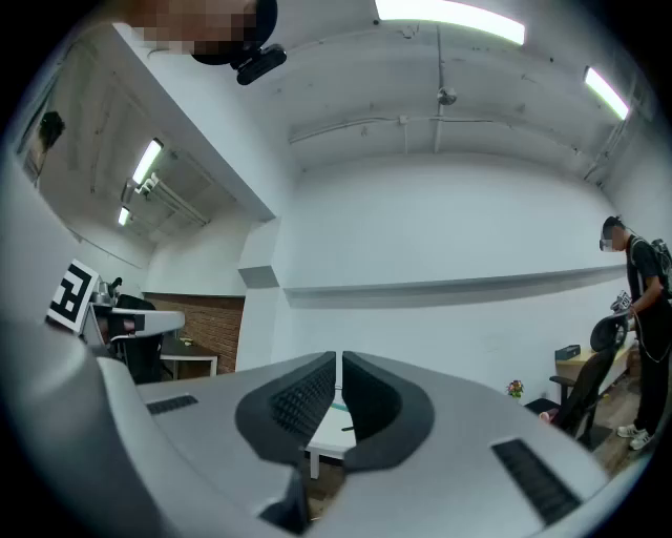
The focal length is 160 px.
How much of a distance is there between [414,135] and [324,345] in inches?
93.98

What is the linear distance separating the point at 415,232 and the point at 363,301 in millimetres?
699

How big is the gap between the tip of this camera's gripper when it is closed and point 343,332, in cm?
118.9

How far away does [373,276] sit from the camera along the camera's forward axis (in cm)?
116.0

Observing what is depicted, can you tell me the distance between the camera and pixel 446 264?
3.403 ft

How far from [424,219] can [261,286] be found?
5.092 feet

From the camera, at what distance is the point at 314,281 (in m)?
1.277

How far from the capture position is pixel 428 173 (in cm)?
140.8

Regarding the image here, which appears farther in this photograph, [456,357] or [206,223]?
[206,223]

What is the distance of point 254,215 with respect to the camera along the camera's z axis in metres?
1.439

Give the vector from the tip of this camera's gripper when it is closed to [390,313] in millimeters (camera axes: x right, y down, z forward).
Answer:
(408, 271, 1068)

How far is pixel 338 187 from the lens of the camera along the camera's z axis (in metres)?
1.650

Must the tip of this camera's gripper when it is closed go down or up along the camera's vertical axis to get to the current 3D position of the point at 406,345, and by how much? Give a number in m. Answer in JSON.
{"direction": "down", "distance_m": 0.485}

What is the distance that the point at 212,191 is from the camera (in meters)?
2.173

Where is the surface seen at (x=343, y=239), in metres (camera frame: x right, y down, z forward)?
(0.049, -0.283, 1.358)

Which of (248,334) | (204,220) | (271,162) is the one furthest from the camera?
(204,220)

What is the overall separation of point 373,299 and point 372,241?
479 mm

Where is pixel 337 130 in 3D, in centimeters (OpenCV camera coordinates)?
(-0.7, -161.4, 147.1)

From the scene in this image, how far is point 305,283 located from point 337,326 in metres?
0.440

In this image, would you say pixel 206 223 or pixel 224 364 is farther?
pixel 206 223

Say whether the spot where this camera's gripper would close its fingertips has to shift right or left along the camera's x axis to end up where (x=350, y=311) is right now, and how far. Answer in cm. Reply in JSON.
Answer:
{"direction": "right", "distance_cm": 10.4}

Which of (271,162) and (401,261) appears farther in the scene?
(271,162)

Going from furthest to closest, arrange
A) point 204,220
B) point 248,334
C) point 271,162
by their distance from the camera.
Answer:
1. point 204,220
2. point 271,162
3. point 248,334

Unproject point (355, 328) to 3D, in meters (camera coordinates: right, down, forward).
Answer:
(0.135, 0.444, 1.203)

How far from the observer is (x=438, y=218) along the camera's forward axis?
119.1 centimetres

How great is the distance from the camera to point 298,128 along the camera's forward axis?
1.596 m

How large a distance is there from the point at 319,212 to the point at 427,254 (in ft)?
3.577
